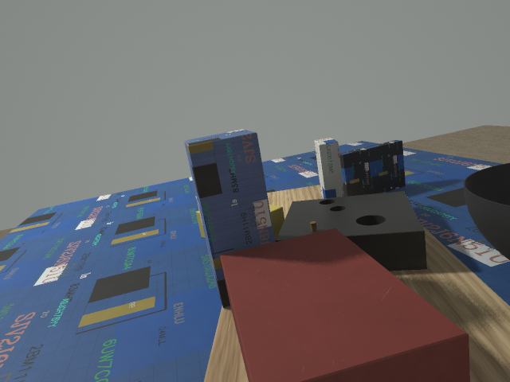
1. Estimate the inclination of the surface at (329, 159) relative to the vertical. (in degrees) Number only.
0
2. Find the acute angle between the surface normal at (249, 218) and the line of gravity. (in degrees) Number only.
90
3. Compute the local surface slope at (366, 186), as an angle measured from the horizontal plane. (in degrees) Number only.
90
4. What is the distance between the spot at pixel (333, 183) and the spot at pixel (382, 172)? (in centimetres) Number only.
14.3
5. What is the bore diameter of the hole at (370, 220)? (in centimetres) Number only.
3.1
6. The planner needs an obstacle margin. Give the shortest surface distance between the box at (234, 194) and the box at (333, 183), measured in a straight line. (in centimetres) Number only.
13.6
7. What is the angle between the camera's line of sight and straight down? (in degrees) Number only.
76
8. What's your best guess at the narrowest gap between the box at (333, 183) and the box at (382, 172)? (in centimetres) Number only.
4.0
